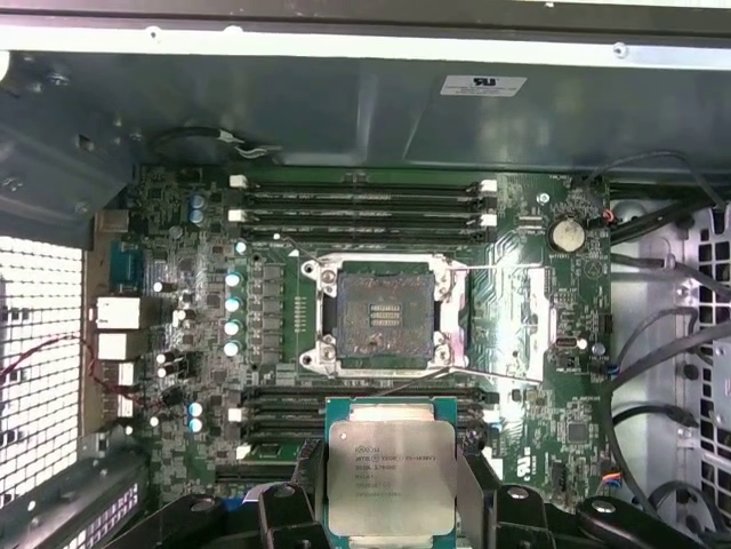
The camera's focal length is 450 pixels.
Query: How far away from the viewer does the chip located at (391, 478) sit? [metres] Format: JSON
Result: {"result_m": 0.151}
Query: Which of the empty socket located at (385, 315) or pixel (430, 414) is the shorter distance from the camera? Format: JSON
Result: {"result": "pixel (430, 414)"}
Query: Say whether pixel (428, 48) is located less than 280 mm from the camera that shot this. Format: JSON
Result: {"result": true}
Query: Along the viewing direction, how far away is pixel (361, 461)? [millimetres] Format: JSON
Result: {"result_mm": 152}
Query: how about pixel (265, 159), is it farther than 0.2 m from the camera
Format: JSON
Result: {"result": true}
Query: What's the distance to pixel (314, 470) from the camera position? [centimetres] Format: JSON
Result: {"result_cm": 13.4}
